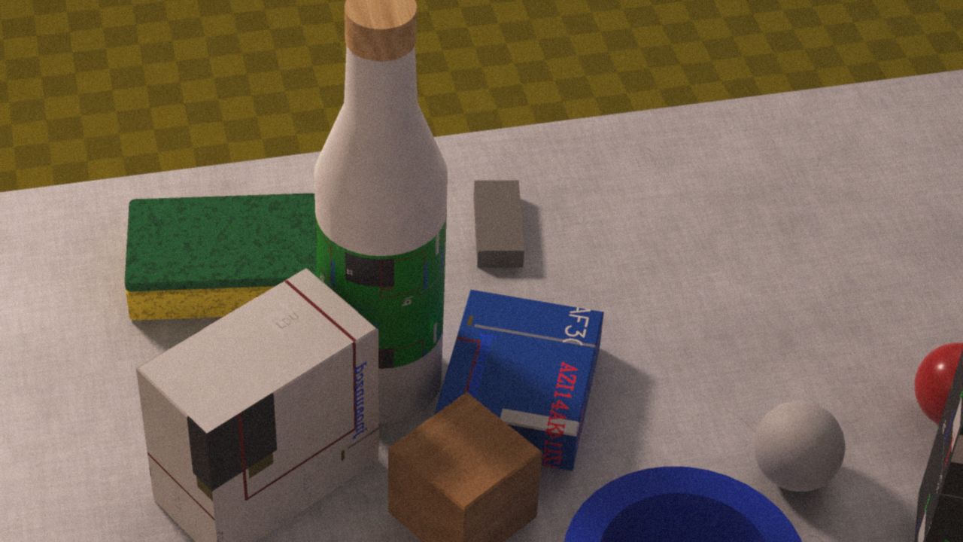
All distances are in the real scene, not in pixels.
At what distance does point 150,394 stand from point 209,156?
1.496 metres

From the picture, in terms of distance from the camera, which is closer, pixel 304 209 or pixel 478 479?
pixel 478 479

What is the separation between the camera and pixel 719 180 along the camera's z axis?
1.091 m

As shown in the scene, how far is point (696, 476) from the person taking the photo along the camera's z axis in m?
0.879

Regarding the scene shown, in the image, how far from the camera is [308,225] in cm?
101.4

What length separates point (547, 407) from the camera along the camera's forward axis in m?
0.933

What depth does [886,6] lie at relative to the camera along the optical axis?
101.75 inches

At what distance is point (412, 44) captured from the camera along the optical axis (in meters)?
0.822

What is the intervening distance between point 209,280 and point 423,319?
129mm

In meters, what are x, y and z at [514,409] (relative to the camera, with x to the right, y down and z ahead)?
(0.016, 0.066, 0.931)

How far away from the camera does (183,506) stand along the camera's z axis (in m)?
0.892

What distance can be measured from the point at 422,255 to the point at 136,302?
0.181 meters

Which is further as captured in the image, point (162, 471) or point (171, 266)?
point (171, 266)

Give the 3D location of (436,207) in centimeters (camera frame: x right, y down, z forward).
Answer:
(-2.0, -2.8, 87.5)

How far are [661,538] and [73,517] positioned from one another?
0.894 ft

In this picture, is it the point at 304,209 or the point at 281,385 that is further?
the point at 304,209

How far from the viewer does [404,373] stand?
93.6cm
